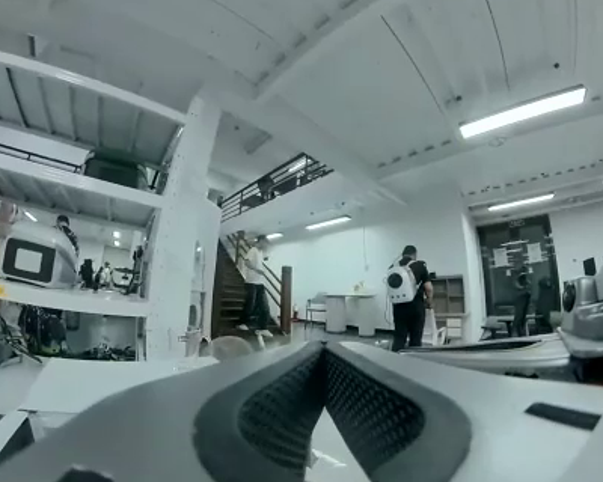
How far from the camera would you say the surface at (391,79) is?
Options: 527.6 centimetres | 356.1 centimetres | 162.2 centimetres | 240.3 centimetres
162.2 centimetres
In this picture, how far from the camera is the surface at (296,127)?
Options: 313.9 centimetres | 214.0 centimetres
214.0 centimetres
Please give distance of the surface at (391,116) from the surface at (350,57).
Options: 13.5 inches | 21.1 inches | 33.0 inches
33.0 inches
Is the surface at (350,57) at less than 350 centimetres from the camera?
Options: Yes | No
Yes
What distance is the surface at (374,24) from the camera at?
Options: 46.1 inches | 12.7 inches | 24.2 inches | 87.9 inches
46.1 inches
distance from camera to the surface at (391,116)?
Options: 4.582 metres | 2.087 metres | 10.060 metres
2.087 metres
